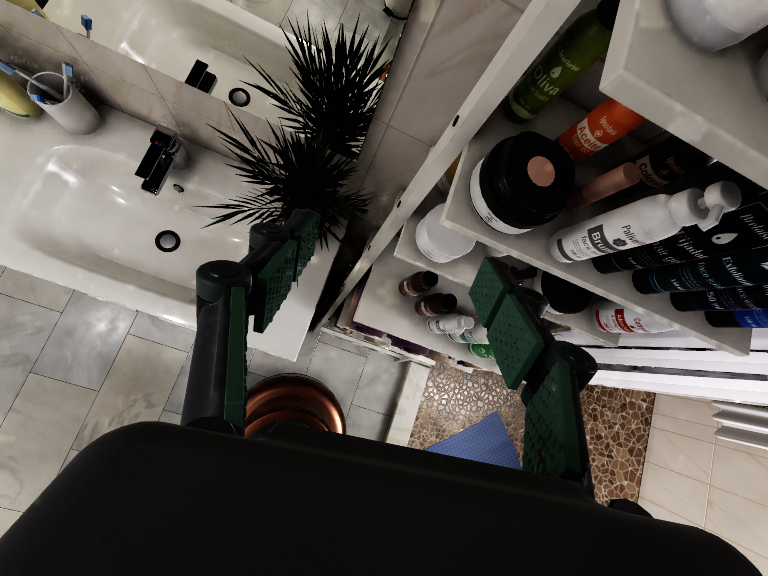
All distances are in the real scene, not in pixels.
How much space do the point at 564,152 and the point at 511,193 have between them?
0.241 feet

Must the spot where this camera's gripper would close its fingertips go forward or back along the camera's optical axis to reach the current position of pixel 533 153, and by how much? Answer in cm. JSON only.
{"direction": "forward", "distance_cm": 13.7}

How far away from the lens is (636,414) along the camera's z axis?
156.5cm

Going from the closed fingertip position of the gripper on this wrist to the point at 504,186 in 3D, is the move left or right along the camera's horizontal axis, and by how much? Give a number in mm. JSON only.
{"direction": "right", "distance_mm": 99}

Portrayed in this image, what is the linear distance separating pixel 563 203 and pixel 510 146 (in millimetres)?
71

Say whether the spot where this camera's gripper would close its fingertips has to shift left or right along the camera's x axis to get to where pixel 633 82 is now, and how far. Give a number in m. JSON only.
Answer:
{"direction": "right", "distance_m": 0.110}

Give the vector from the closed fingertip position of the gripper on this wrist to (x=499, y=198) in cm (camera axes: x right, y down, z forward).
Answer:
(9.9, -7.3, 14.3)

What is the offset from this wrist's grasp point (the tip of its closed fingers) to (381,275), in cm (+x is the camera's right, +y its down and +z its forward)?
(-1.2, -1.6, 52.0)

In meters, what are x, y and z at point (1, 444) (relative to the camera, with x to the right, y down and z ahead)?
(-1.520, 0.622, 1.351)

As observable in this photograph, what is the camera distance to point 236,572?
32 mm

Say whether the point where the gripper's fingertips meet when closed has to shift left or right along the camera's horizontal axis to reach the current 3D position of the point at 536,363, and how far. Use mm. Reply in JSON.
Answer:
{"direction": "right", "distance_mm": 51}

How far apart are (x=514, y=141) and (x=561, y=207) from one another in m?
0.073

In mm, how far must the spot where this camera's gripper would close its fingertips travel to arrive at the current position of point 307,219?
50

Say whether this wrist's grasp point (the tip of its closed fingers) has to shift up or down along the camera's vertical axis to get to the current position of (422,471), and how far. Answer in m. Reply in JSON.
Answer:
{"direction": "down", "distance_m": 0.036}

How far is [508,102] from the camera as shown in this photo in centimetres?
35.9

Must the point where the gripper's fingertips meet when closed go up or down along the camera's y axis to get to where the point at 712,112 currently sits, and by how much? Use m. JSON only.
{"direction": "up", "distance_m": 0.077}

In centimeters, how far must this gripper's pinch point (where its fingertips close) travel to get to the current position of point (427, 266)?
35.7

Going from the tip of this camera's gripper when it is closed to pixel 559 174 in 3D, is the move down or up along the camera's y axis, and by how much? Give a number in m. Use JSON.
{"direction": "up", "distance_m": 0.094}

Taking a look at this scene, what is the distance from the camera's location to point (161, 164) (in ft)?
2.507

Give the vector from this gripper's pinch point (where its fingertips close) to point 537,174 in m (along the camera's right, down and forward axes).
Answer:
(0.130, -0.092, 0.135)
